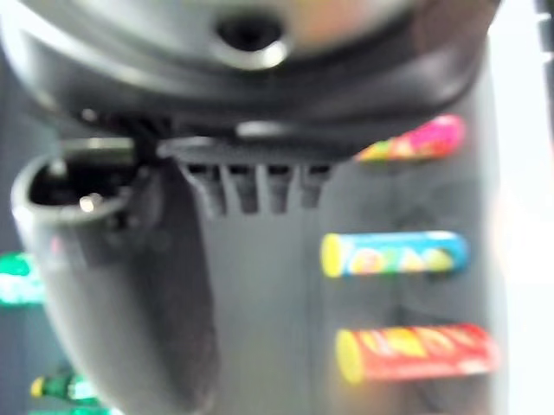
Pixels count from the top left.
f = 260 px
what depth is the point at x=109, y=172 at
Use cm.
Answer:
~6.3 cm
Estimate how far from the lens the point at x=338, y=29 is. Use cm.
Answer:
~4.1 cm
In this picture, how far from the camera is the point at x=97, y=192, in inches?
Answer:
~2.5 in
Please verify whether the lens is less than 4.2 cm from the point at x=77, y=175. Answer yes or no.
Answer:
no
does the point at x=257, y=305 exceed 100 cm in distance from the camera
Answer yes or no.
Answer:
no
